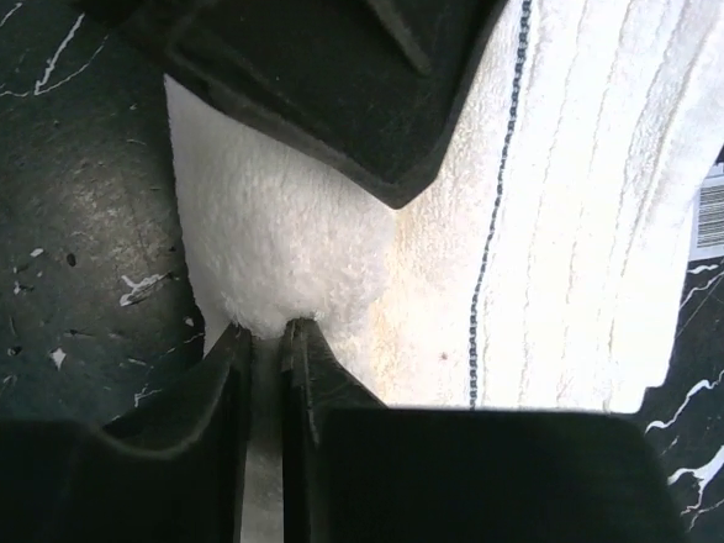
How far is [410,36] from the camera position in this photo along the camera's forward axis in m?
0.090

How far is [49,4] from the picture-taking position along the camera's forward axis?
135 mm

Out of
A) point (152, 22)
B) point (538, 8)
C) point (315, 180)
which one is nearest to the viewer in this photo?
point (152, 22)

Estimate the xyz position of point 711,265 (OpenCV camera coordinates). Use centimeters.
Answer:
(12.9, -0.2, 21.4)

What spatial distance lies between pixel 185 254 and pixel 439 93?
0.083 metres

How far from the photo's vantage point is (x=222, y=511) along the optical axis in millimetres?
76

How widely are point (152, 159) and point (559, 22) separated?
126 mm

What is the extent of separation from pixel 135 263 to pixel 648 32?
0.173m

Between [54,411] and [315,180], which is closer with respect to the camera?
[315,180]

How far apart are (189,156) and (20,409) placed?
0.104m

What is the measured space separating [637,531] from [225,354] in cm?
8.9

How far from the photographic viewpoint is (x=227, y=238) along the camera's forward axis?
0.441 feet

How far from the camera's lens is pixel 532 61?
16.2cm

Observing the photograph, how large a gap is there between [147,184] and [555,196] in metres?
0.128

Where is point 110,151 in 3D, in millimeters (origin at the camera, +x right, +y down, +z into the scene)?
(-74, -35, 149)

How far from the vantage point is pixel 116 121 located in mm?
147

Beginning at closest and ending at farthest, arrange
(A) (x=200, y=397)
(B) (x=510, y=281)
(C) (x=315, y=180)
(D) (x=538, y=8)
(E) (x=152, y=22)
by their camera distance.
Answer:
1. (E) (x=152, y=22)
2. (A) (x=200, y=397)
3. (C) (x=315, y=180)
4. (D) (x=538, y=8)
5. (B) (x=510, y=281)

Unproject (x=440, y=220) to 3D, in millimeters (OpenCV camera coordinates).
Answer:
(24, -16, 169)

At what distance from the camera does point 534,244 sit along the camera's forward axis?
18.2 centimetres

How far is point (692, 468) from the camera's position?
241 mm

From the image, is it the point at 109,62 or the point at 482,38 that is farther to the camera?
the point at 109,62

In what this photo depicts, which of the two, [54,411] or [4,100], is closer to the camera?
[4,100]

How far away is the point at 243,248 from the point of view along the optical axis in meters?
0.135
